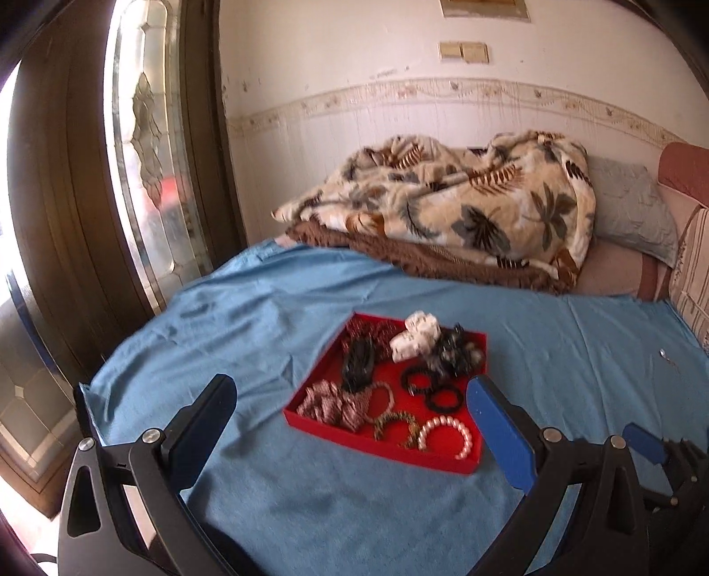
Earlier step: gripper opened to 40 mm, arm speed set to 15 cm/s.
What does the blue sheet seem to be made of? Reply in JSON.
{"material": "fabric"}
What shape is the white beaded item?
It is shaped like a ring.
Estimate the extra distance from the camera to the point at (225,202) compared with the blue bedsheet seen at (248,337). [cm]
Approx. 62.0 centimeters.
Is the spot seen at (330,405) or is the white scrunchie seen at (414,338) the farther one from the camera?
The white scrunchie.
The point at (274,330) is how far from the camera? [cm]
Approx. 50.2 centimeters.
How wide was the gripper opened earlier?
40 mm
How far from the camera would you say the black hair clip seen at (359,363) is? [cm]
Approx. 37.1 centimeters.
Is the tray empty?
No, it holds several items.
